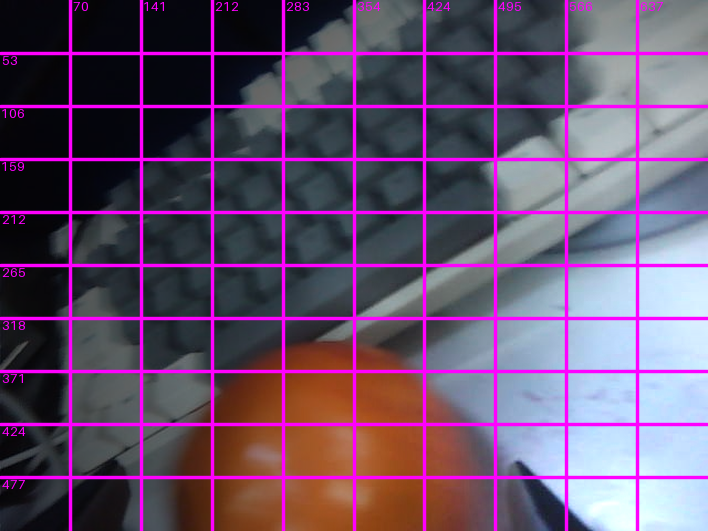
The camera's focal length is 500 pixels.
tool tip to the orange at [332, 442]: 1.2 centimeters
